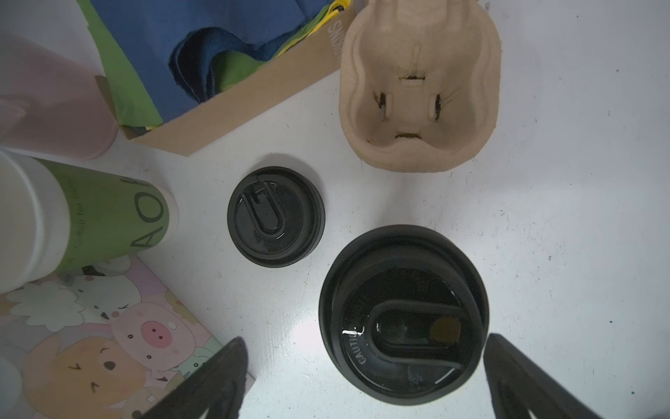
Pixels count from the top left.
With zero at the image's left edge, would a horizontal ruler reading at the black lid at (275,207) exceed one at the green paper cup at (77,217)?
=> yes
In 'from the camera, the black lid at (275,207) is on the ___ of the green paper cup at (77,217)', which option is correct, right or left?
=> right
